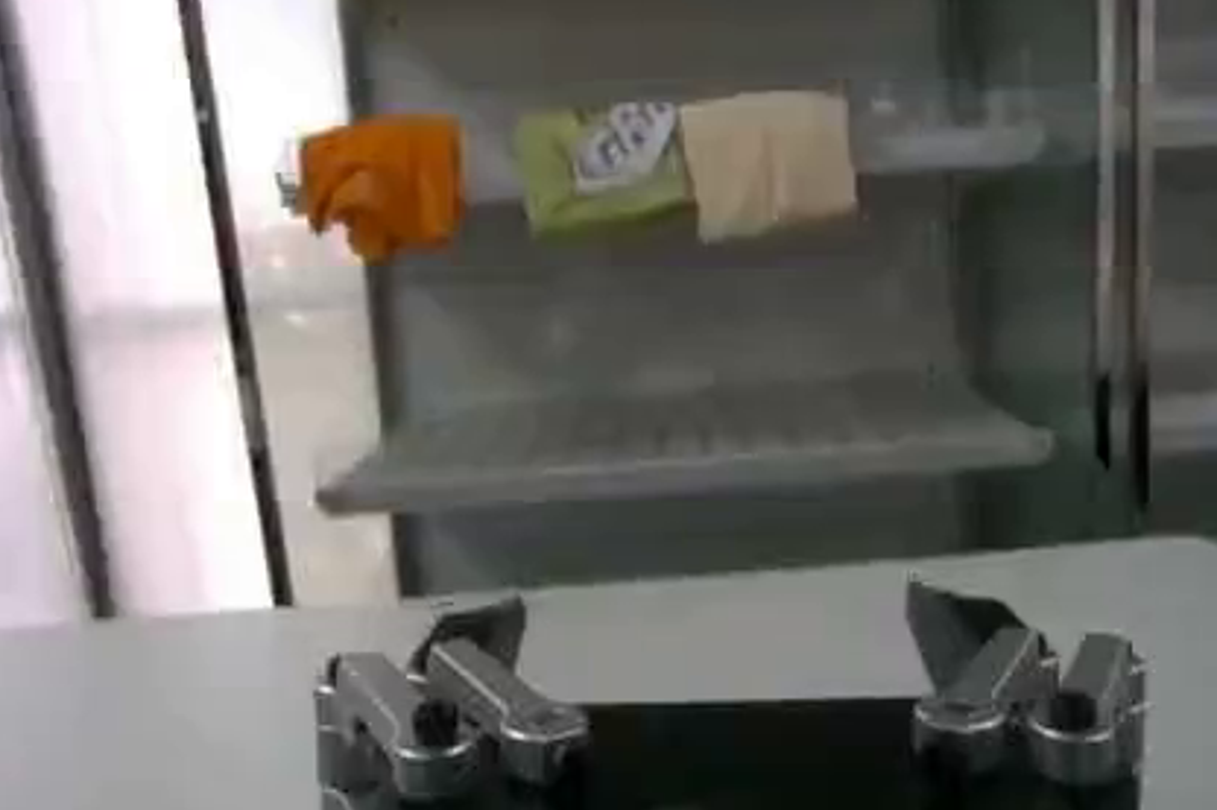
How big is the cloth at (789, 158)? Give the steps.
Real size ≈ 18.3 cm
Edges: (692, 172), (849, 151)
Apparent size = √((849 - 692)² + (172 - 151)²) = 158 px
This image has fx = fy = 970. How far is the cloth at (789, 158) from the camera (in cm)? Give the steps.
Distance = focal length · real size / apparent size = 970 · 18.3 / 158 = 112.3 cm
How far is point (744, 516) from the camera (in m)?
1.550
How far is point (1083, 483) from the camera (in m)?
1.132
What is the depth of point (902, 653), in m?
0.517
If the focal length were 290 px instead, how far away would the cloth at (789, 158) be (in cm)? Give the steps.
Distance = focal length · real size / apparent size = 290 · 18.3 / 158 = 33.6 cm
